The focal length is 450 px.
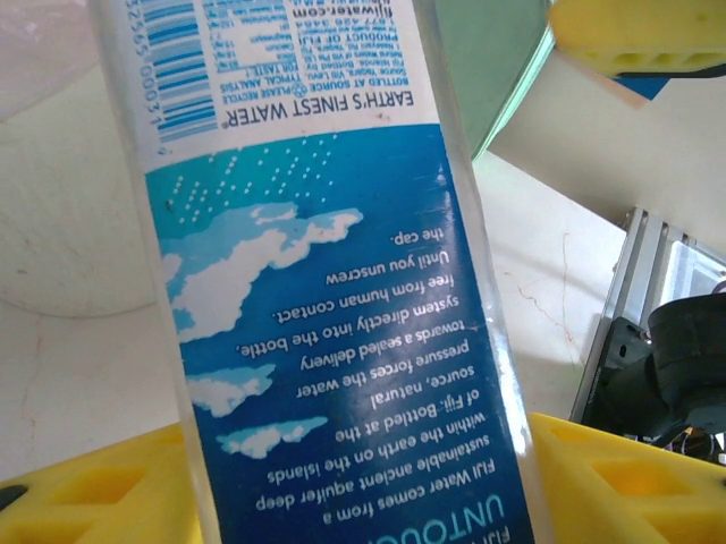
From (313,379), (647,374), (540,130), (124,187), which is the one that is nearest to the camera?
(313,379)

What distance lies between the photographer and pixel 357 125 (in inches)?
2.37

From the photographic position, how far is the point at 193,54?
0.059 m

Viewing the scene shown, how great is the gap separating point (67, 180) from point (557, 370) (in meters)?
0.422

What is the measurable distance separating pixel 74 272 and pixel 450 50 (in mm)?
405

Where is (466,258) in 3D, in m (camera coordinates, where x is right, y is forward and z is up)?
(0.014, 0.062, 0.002)

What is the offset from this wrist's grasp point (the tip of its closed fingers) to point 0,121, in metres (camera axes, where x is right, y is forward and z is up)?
(-0.155, 0.093, 0.098)

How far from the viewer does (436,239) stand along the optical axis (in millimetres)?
61

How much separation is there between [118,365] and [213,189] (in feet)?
1.122

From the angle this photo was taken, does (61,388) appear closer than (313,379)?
No

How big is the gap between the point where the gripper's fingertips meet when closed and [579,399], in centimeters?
39.0

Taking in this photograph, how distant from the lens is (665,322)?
341 millimetres

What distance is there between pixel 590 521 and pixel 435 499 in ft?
0.078

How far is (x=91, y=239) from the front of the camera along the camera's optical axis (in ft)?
0.912

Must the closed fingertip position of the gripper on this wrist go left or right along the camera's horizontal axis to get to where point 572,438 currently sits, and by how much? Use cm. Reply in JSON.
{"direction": "right", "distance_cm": 3.5}

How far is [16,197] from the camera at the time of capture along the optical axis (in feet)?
0.755

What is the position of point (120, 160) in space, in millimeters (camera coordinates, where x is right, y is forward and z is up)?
(-131, 238, 60)

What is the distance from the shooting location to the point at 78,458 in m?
0.072

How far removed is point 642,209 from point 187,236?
0.693 metres

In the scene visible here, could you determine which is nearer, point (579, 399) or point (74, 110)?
point (74, 110)

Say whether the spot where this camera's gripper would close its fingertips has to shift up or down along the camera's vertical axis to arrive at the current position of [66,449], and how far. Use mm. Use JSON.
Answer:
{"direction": "down", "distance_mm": 88}

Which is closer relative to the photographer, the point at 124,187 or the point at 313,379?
the point at 313,379

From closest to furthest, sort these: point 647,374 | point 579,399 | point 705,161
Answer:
point 647,374
point 579,399
point 705,161

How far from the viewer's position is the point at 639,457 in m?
0.071

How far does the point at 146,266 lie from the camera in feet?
1.083

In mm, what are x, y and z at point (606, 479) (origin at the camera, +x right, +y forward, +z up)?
(38, 68, -32)

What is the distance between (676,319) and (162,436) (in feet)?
1.229
